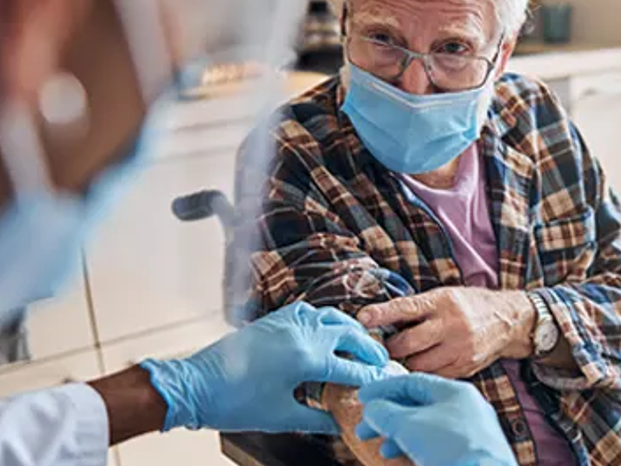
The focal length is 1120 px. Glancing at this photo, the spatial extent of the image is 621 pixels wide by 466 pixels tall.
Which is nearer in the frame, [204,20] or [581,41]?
[204,20]

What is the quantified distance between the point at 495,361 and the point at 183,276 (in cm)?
67

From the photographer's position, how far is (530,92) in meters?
1.36

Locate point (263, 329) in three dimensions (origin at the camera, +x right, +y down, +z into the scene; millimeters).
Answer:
(-36, 81, 963)

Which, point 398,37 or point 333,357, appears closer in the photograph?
point 333,357

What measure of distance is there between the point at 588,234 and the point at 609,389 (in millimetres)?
200

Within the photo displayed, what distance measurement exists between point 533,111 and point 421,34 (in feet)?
0.81

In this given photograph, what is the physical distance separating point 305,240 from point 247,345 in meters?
0.22

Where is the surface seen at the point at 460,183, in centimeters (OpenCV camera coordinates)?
(17, -6, 128)

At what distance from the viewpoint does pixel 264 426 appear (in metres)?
1.00

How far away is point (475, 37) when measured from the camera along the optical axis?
3.83 feet

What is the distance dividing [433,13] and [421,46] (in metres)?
0.04

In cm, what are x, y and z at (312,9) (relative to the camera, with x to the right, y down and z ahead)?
(1, -46, 236)

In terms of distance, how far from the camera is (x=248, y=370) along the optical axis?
97cm

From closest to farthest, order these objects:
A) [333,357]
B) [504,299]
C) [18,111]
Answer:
[18,111] → [333,357] → [504,299]

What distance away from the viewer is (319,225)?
119 cm

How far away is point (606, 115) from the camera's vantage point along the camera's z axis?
2440 millimetres

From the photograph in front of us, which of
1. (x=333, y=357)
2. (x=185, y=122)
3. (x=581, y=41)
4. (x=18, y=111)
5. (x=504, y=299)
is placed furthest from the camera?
(x=581, y=41)

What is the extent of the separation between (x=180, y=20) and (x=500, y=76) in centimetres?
96

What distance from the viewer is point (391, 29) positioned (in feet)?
3.83

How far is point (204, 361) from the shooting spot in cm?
99

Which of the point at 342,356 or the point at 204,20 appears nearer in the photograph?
the point at 204,20

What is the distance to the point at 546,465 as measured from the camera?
3.98 ft
